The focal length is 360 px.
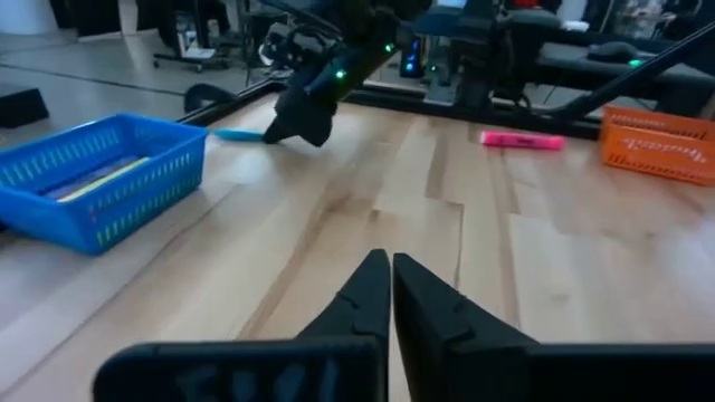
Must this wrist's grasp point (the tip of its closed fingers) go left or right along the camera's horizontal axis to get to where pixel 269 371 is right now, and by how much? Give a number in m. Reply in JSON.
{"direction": "left", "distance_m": 0.019}

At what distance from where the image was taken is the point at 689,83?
27.10 inches

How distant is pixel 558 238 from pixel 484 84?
0.335 m

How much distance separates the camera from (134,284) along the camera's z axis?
237mm

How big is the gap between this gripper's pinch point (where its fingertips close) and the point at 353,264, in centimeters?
18.0

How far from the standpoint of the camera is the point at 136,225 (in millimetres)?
298

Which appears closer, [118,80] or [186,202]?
[186,202]

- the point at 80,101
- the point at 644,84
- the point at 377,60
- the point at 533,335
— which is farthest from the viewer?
the point at 80,101

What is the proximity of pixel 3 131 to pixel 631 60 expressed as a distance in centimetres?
314.6

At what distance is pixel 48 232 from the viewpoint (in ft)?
0.874

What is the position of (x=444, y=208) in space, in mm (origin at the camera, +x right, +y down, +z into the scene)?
(84, 4, 366)

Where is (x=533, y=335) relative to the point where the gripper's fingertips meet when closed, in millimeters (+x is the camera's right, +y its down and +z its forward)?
(103, 67, 127)

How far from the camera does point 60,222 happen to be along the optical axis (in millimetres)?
248

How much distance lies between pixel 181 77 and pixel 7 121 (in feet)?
4.924

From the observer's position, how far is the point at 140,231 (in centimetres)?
29.9

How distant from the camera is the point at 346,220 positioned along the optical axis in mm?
336

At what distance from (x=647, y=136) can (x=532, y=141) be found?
13.1cm

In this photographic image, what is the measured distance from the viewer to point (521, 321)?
24.6cm

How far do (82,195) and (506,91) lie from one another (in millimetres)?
620

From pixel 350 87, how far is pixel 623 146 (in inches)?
14.29

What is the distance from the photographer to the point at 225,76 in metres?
3.620

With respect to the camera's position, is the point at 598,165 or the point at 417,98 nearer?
the point at 598,165

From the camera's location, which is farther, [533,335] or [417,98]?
[417,98]

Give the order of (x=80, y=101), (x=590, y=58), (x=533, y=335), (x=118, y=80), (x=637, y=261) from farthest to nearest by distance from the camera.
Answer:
(x=118, y=80) → (x=80, y=101) → (x=590, y=58) → (x=637, y=261) → (x=533, y=335)

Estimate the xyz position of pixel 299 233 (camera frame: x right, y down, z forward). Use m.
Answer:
(-0.053, 0.026, 0.314)

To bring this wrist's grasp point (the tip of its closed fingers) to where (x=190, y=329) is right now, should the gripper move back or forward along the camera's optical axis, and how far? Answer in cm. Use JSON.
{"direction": "forward", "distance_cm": 10.8}

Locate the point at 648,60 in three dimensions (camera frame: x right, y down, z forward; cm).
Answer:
(41.0, -20.5, 50.9)
